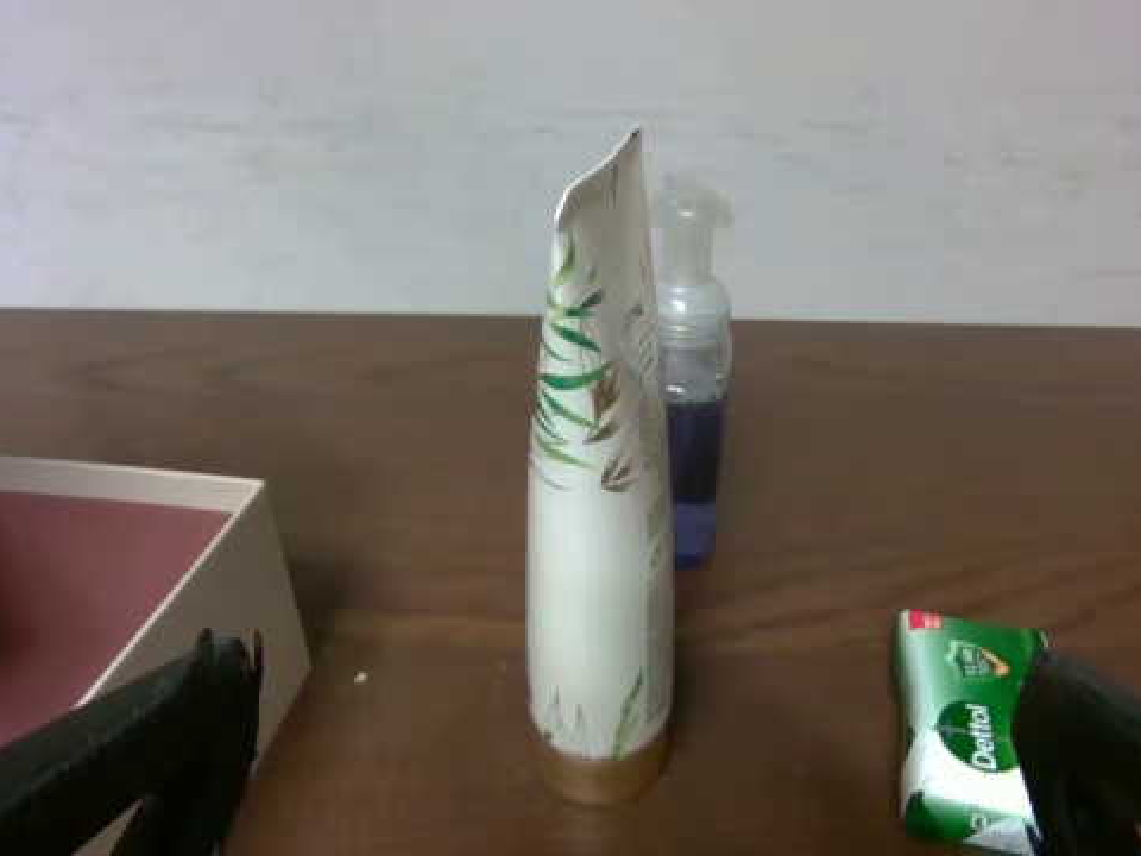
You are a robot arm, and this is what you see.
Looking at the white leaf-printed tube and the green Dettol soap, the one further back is the green Dettol soap.
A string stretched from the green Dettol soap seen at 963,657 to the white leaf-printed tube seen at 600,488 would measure 7 inches.
